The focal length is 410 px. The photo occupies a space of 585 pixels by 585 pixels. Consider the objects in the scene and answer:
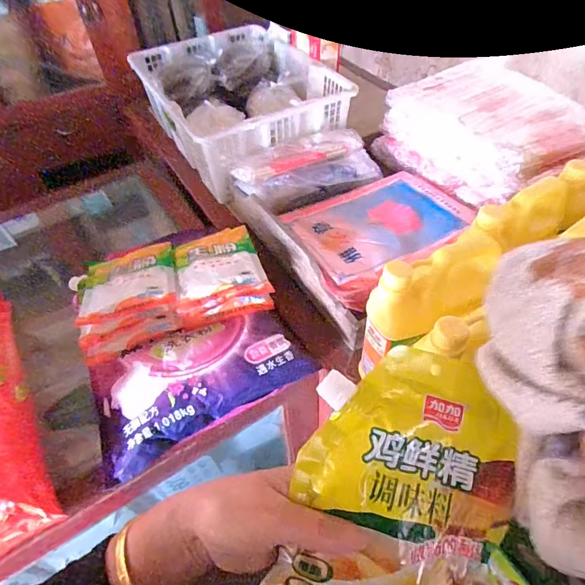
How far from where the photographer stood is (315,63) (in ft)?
2.872

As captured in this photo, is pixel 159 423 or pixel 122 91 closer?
pixel 159 423

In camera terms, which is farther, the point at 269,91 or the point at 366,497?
the point at 269,91

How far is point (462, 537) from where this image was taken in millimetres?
262

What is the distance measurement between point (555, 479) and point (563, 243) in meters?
0.139

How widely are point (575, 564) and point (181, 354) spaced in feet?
1.449

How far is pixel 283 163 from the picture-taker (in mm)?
720

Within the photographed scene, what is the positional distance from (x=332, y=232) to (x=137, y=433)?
1.335ft

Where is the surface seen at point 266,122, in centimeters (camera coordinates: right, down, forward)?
(-4.8, -31.1, 75.1)

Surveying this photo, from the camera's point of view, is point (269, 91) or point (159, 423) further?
point (269, 91)

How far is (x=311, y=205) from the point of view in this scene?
71.9cm

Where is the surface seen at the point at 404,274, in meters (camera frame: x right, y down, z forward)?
(0.110, -0.018, 0.407)

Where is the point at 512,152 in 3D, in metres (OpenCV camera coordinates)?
(0.339, -0.216, 0.635)

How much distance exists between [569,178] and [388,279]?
28.3 centimetres

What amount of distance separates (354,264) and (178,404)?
0.314 metres

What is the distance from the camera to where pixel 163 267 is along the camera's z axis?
0.620 m

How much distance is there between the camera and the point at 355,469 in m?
0.267

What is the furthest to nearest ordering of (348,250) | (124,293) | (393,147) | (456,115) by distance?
(393,147)
(456,115)
(348,250)
(124,293)

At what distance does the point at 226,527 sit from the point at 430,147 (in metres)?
0.732

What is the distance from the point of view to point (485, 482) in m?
0.267

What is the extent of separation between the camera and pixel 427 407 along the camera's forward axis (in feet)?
0.884

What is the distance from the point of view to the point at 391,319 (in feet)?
1.425

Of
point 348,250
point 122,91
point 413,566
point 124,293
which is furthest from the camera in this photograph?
point 122,91
